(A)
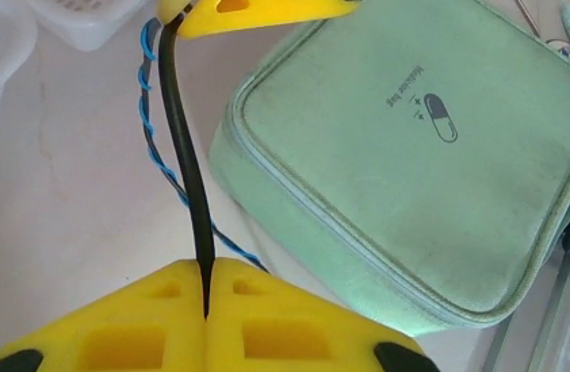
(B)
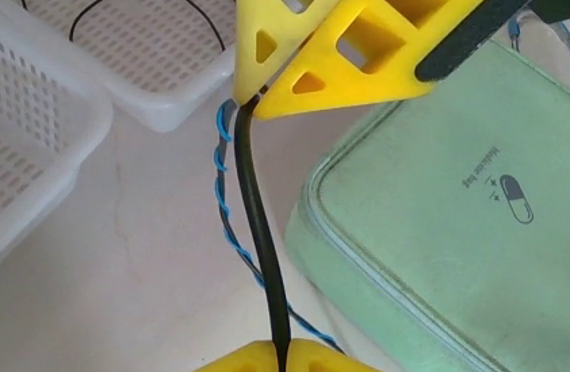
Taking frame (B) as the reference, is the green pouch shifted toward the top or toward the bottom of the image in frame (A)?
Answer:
toward the top
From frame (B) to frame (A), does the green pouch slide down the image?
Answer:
no
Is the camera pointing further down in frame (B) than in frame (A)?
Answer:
no
